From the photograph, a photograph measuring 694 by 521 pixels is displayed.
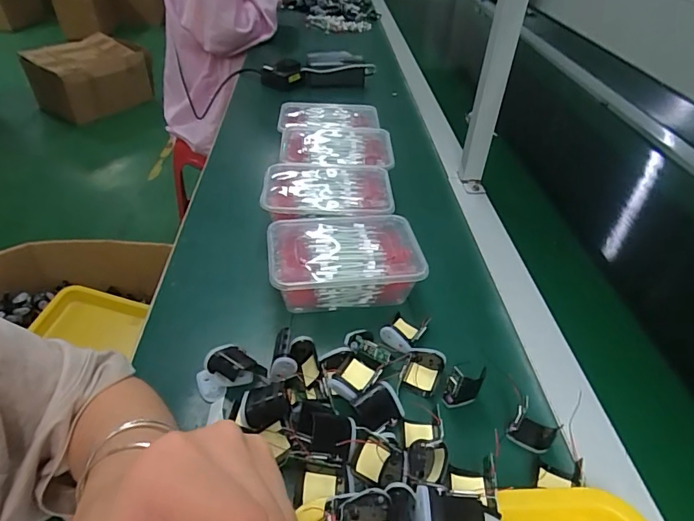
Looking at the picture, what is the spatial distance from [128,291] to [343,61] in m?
0.770

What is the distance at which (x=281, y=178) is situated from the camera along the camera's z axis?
61.1 centimetres

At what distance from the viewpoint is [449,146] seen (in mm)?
1169

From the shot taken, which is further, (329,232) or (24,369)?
(329,232)

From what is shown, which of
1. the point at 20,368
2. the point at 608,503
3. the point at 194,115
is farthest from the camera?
the point at 194,115

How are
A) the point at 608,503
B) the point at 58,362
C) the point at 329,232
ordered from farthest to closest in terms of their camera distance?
the point at 329,232
the point at 608,503
the point at 58,362

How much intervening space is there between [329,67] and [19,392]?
894 millimetres

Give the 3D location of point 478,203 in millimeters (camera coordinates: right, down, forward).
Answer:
(201, -87, 692)

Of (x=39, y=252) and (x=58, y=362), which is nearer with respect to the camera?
(x=58, y=362)

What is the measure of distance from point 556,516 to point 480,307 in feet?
0.756

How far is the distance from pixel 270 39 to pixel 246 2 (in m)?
0.099

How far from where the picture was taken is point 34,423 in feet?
0.871

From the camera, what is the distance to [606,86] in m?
1.054

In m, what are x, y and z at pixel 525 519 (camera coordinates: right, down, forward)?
(0.128, 0.185, 0.324)

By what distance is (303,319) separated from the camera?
0.498 meters

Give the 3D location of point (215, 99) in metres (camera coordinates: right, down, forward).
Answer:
(-0.346, -0.423, 1.193)

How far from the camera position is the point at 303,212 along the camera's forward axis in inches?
21.59

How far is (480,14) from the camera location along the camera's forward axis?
6.782ft

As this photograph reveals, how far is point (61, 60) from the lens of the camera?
222.2cm

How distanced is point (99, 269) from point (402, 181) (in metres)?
0.776

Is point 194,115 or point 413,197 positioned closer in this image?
point 413,197

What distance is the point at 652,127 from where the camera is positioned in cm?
105.8

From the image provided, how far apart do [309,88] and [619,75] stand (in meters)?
0.700
